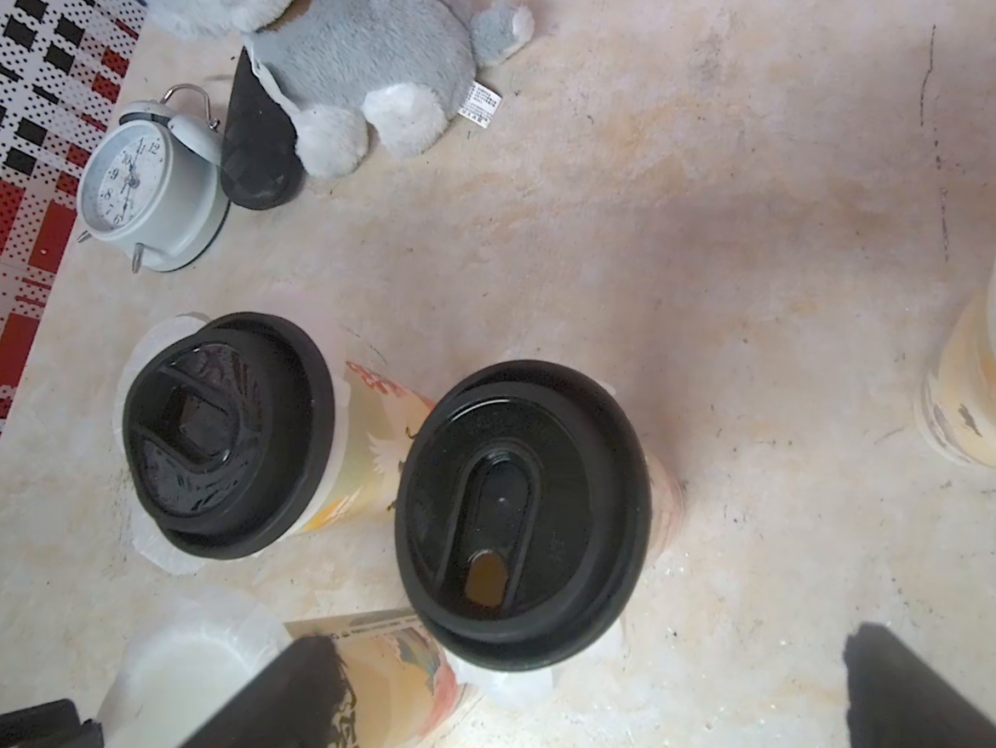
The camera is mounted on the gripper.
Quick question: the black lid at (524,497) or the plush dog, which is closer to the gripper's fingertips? The black lid
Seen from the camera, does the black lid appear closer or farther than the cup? Closer
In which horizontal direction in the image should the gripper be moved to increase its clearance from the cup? Right
